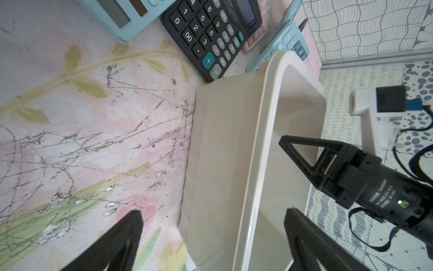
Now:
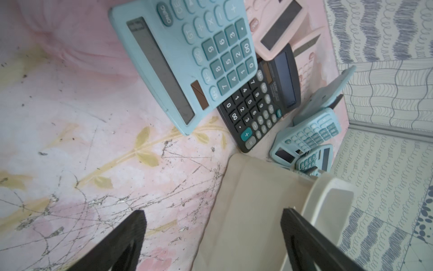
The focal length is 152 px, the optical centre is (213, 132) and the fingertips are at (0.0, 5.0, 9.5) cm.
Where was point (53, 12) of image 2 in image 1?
out of view
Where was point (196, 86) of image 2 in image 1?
out of view
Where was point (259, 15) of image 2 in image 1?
out of view
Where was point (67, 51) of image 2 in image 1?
out of view
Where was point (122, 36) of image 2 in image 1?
out of view
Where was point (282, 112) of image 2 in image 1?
[245, 36]
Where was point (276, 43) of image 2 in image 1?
out of view
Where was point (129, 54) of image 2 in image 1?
out of view
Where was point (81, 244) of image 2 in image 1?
[27, 192]
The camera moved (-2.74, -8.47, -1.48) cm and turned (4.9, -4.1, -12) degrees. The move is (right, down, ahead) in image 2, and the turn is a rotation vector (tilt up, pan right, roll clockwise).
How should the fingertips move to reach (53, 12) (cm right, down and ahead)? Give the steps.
Same point in image 1: out of view, so can't triangulate
Depth by eye ≈ 11.8 cm
Right of the camera ≈ -12.5 cm
Down from the camera ≈ -8.7 cm
From the fingertips = (right, down, depth) - fingertips = (-12.5, -8.7, 11.8) - (0.0, 5.0, 9.5) = (-12.5, -13.7, 2.3) cm
Between the fingers? no
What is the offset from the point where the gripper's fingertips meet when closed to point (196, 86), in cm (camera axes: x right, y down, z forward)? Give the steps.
Same point in image 1: out of view, so can't triangulate
Depth by eye ≈ 17.3 cm
Right of the camera ≈ -1.9 cm
Down from the camera ≈ -4.9 cm
From the fingertips = (right, down, depth) - fingertips = (-1.9, -4.9, 17.3) - (0.0, 5.0, 9.5) = (-1.9, -9.9, 7.8) cm
Between the fingers? no
